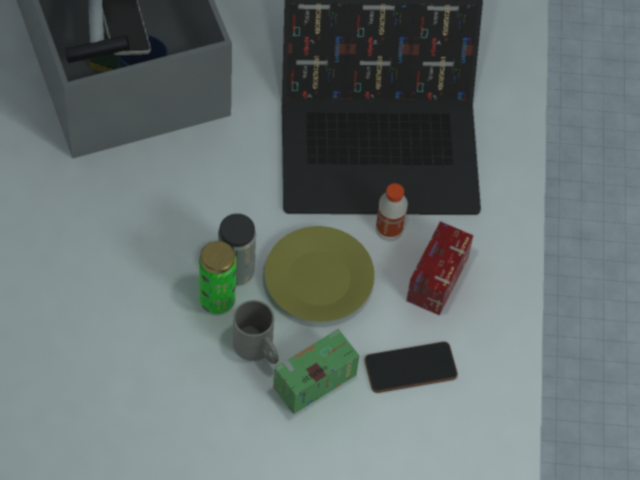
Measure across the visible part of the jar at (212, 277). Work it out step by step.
Physical size ≈ 6.0 cm
Edge pixels: (199, 277), (235, 277)
Size in pixels = 235 − 199 = 36 px
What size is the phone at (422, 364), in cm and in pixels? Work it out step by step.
Physical size ≈ 14.8 cm
Edge pixels: (368, 374), (453, 359)
Size in pixels = √((453 − 368)² + (374 − 359)²) = 86 px
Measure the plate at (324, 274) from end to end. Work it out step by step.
Physical size ≈ 18.9 cm
Edge pixels: (265, 274), (374, 274)
Size in pixels = 374 − 265 = 109 px
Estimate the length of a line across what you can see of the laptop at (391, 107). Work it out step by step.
Physical size ≈ 34.9 cm
Edge pixels: (282, 107), (472, 107)
Size in pixels = 472 − 282 = 190 px
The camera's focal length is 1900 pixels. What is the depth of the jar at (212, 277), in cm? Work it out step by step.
Distance = focal length × physical size ÷ size in pixels = 1900 × 6.0 ÷ 36 = 316.7 cm
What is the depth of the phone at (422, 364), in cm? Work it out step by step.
Distance = focal length × physical size ÷ size in pixels = 1900 × 14.8 ÷ 86 = 327.0 cm
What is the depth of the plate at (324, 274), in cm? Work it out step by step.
Distance = focal length × physical size ÷ size in pixels = 1900 × 18.9 ÷ 109 = 329.4 cm
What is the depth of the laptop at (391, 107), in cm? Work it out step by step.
Distance = focal length × physical size ÷ size in pixels = 1900 × 34.9 ÷ 190 = 349.0 cm
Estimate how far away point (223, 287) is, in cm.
317.0
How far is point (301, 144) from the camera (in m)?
3.424
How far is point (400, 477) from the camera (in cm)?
311.4
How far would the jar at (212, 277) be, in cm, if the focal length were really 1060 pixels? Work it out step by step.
Distance = focal length × physical size ÷ size in pixels = 1060 × 6.0 ÷ 36 = 176.7 cm
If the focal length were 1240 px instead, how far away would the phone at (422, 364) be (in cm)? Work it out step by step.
Distance = focal length × physical size ÷ size in pixels = 1240 × 14.8 ÷ 86 = 213.4 cm
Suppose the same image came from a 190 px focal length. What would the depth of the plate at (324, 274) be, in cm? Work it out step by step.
Distance = focal length × physical size ÷ size in pixels = 190 × 18.9 ÷ 109 = 32.9 cm
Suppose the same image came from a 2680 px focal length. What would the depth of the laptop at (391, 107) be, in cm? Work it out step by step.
Distance = focal length × physical size ÷ size in pixels = 2680 × 34.9 ÷ 190 = 492.3 cm
